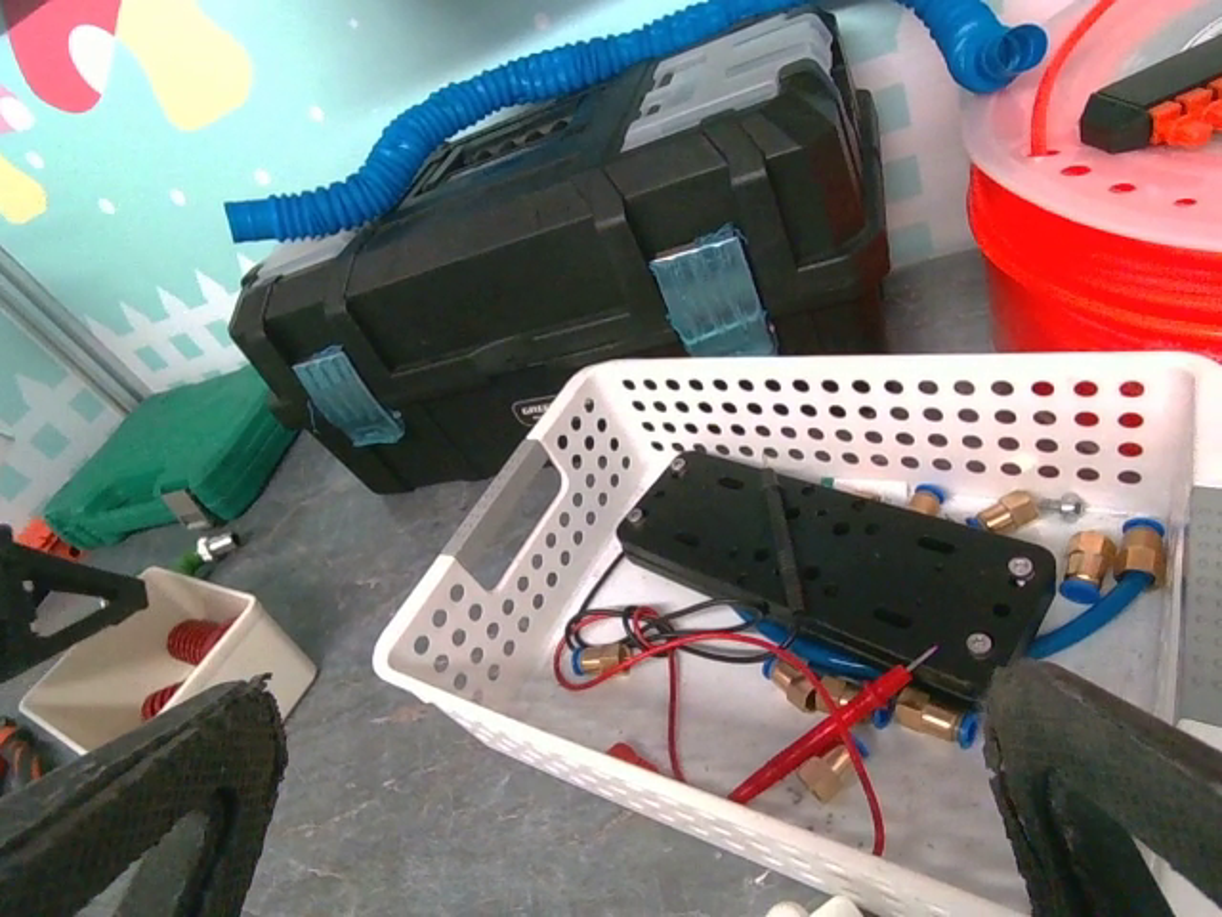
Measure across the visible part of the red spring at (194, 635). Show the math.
Physical span ≈ 3.2 cm
Opposite edges: (175, 658), (207, 621)
Apparent span = sqrt((207 - 175)^2 + (658 - 621)^2) = 49 px
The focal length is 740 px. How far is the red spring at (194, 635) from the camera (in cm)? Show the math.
Depth = focal length * physical span / apparent span = 740 * 3.2 / 49 = 48.3 cm
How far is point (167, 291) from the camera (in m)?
0.742
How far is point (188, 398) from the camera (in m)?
0.764
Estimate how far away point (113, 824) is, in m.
0.067
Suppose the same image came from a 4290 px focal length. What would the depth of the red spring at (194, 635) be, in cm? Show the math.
Depth = focal length * physical span / apparent span = 4290 * 3.2 / 49 = 280.2 cm
